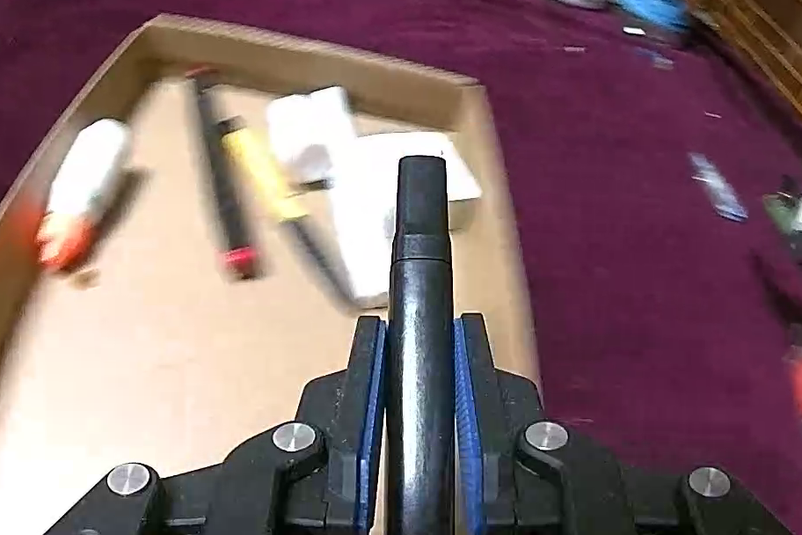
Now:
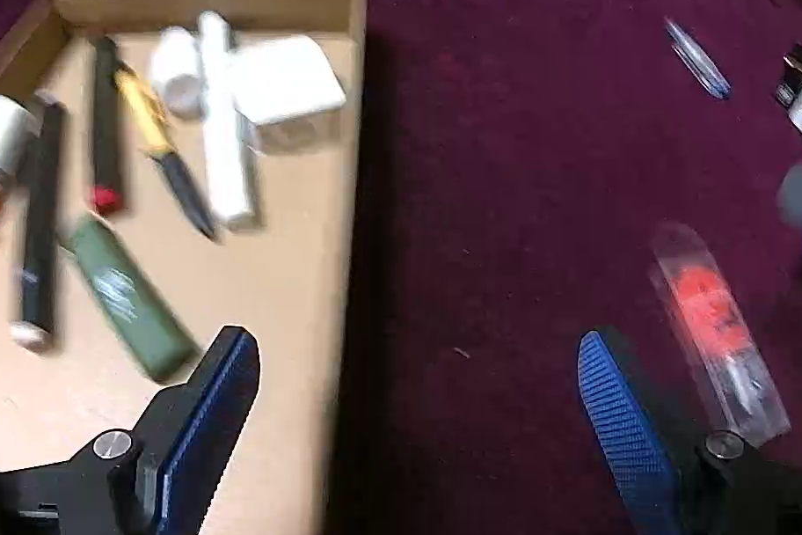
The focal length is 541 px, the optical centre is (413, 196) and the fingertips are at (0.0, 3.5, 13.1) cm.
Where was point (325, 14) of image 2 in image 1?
[432, 105]
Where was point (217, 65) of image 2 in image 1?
[341, 138]
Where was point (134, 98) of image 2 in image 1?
[252, 154]
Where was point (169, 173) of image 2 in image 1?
[292, 240]
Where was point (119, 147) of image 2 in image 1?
[232, 202]
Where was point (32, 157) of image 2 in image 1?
[129, 195]
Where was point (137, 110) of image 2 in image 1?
[254, 168]
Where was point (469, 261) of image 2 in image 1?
[574, 350]
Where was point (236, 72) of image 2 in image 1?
[364, 149]
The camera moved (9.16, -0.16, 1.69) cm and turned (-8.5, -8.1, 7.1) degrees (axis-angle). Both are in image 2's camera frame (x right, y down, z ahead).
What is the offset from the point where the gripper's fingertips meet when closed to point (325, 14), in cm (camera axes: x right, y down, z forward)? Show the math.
Match in image 1: (432, 105)
Lens distortion: small
With the camera's turn undone = (432, 105) rotated by (8.5, 8.1, -7.1) degrees = (494, 11)
Parallax in x = 494 - 325 = 169 px
Pixels from centre = 494 - 413 = 81 px
Depth = (focal length · move right - pixels from centre · move ahead) / parallax = (541 · 9.16 - 81 · 1.69) / 169 = (4955.56 - 136.89) / 169 = 4818.67 / 169 = 28.5 cm
Right of the camera ≈ -4.9 cm
Down from the camera ≈ -10.1 cm
From the fingertips = (right, down, depth) - fingertips = (-4.9, -10.1, 28.5) - (0.0, 3.5, 13.1) = (-4.9, -13.6, 15.4) cm
Between the fingers? no
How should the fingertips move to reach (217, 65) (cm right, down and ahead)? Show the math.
Match in image 1: (341, 138)
Lens distortion: large, but it has little effect on this depth
With the camera's turn undone = (341, 138) rotated by (8.5, 8.1, -7.1) degrees = (405, 61)
Parallax in x = 405 - 217 = 188 px
Pixels from centre = 405 - 413 = -8 px
Depth = (focal length · move right - pixels from centre · move ahead) / parallax = (541 · 9.16 - (-8) · 1.69) / 188 = (4955.56 - (-13.52)) / 188 = 4969.08 / 188 = 26.4 cm
Right of the camera ≈ -10.3 cm
Down from the camera ≈ -6.8 cm
From the fingertips = (right, down, depth) - fingertips = (-10.3, -6.8, 26.4) - (0.0, 3.5, 13.1) = (-10.3, -10.3, 13.3) cm
Between the fingers? no
